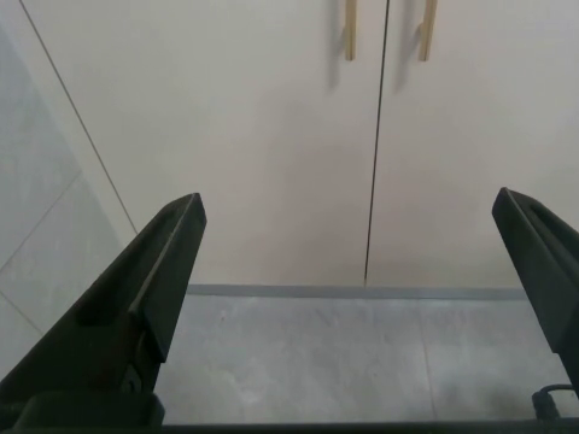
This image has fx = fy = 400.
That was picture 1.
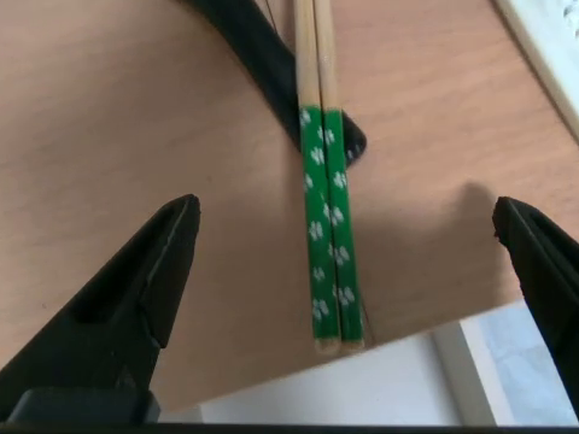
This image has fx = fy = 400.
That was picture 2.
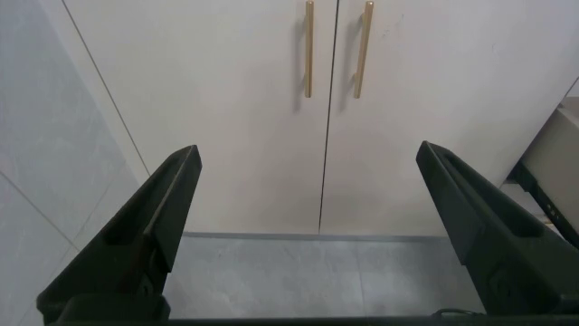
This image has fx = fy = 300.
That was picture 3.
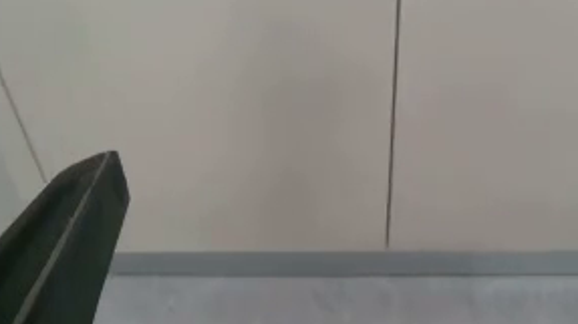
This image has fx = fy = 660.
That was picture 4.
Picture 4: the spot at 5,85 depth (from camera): 62 cm
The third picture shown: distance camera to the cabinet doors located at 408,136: 52 cm
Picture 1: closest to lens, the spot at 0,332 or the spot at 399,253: The spot at 0,332
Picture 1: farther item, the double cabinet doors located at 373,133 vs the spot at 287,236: The spot at 287,236
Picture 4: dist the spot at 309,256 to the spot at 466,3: 38 cm
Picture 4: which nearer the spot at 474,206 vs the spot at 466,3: The spot at 466,3
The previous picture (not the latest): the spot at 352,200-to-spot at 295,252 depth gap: 17 cm
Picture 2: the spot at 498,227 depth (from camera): 14 cm
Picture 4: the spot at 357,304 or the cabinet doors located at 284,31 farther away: The spot at 357,304
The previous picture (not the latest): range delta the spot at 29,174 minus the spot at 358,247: -42 cm
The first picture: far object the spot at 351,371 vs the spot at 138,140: The spot at 351,371
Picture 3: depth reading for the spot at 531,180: 60 cm
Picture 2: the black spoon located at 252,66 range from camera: 17 cm
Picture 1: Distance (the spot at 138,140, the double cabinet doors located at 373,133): 29 cm
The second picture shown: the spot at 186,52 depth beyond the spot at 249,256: 2 cm
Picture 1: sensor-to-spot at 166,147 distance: 50 cm
